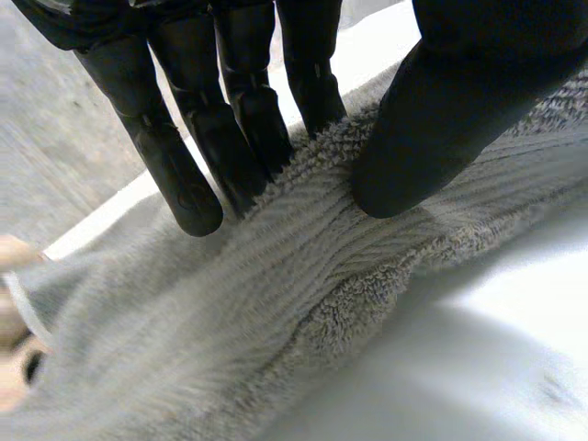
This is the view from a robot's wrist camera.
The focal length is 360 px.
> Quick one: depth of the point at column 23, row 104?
about 543 millimetres
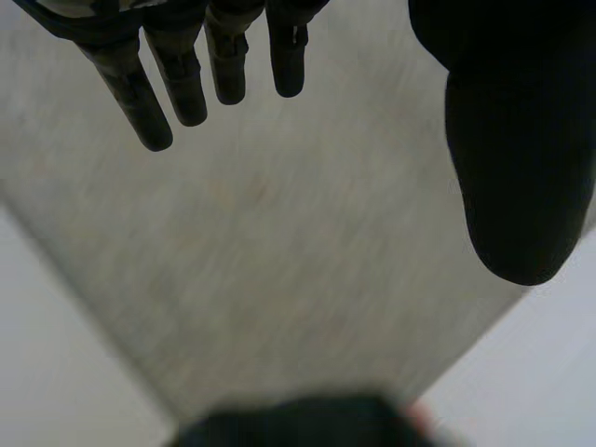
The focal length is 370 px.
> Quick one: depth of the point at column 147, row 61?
about 578 millimetres
